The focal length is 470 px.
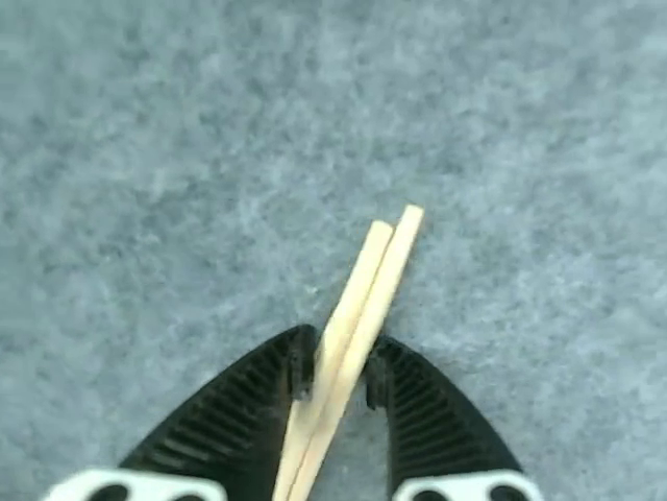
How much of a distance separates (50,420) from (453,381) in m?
0.11

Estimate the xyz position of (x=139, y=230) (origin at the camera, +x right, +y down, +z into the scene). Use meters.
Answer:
(-0.047, -0.005, 0.107)

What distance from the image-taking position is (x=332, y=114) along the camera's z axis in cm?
9.6

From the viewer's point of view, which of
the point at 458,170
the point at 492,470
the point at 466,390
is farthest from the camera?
the point at 466,390

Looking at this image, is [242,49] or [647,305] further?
[647,305]

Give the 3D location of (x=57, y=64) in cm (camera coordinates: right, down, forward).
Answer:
(-5.7, -3.7, 9.3)

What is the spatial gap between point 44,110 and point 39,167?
1.3 cm

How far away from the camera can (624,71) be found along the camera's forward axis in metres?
0.09

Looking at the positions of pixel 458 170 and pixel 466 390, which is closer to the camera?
pixel 458 170

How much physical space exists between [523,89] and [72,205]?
0.325ft

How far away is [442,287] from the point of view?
112 mm

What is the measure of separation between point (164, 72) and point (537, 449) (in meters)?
0.13

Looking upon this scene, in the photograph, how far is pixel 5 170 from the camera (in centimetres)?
10.2

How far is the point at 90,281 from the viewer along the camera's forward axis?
0.369 feet

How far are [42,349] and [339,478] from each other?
0.09 metres

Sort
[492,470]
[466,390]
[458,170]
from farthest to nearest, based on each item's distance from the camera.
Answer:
1. [466,390]
2. [458,170]
3. [492,470]

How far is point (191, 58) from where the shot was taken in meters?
0.09

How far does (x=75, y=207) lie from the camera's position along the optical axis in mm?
105

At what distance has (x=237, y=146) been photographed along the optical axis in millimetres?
99

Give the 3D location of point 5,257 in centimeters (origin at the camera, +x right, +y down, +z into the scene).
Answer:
(-8.0, 0.2, 11.1)

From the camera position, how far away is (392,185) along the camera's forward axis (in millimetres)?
102

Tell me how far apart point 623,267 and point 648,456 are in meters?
0.06
